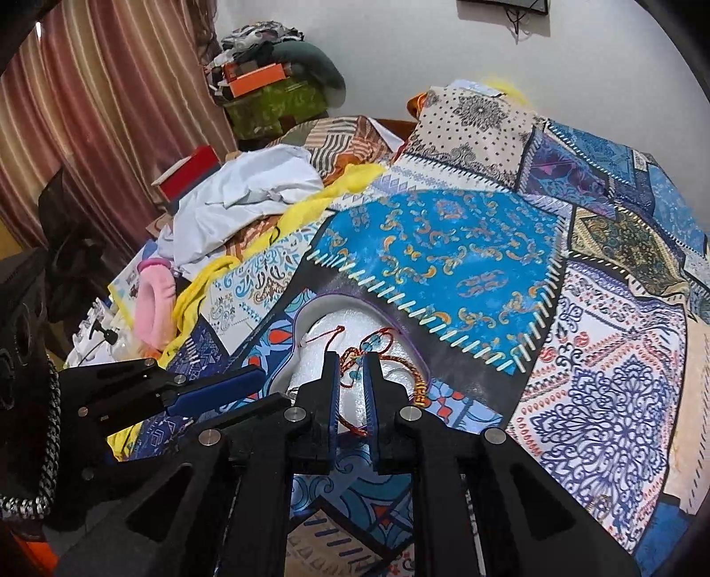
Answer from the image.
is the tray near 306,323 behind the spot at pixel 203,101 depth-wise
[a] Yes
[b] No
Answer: [b] No
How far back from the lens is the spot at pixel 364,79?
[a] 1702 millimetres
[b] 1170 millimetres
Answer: [b] 1170 millimetres
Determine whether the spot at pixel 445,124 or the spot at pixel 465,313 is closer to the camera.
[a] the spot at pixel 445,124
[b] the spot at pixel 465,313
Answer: [b] the spot at pixel 465,313
